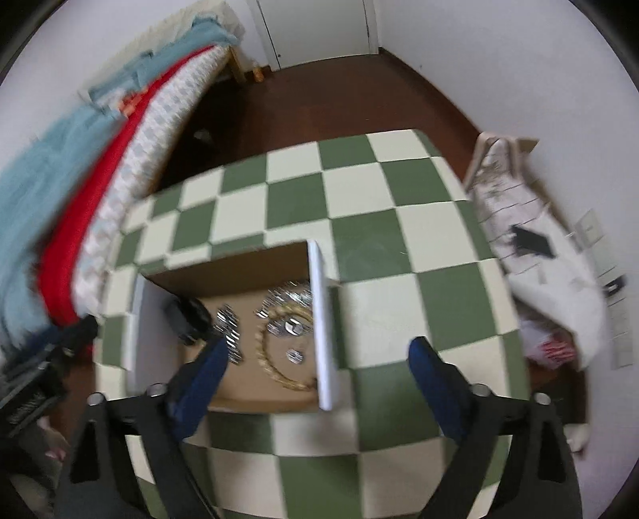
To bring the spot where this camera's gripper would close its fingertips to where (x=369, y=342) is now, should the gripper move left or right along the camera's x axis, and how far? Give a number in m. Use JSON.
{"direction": "right", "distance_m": 0.045}

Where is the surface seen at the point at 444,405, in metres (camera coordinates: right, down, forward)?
(0.045, 0.047, 0.069)

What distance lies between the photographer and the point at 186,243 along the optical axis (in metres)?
0.30

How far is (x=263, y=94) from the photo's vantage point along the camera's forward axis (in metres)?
1.37

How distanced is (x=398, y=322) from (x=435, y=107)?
4.504ft

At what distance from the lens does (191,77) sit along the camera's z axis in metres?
0.74

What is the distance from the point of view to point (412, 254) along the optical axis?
0.24m

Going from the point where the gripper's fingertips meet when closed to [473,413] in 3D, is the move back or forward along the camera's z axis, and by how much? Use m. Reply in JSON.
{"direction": "back", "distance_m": 0.072}

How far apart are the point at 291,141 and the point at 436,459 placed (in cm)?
119.9

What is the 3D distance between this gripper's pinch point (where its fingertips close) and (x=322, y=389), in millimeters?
35

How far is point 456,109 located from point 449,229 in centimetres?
114.6

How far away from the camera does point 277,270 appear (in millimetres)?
220

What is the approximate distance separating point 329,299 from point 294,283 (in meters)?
0.04

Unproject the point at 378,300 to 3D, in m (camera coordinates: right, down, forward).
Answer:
(0.057, 0.027, 0.227)

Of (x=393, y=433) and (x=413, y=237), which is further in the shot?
(x=413, y=237)

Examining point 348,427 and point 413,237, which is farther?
point 413,237

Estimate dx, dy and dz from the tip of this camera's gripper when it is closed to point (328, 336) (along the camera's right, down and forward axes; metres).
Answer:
(0.006, 0.008, 0.034)

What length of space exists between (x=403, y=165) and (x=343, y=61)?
1.96 meters

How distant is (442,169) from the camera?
0.28 m

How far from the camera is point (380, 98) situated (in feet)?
3.64

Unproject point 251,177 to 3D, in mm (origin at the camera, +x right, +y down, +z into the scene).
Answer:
(-96, -134, 328)

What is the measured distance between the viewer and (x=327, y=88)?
124.6cm

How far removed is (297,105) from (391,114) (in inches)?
21.62

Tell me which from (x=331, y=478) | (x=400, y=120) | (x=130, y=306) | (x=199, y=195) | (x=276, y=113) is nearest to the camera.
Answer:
(x=331, y=478)

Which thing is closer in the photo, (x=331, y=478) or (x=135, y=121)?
(x=331, y=478)

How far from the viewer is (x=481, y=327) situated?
0.20 metres

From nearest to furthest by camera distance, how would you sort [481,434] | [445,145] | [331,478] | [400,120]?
[481,434]
[331,478]
[445,145]
[400,120]
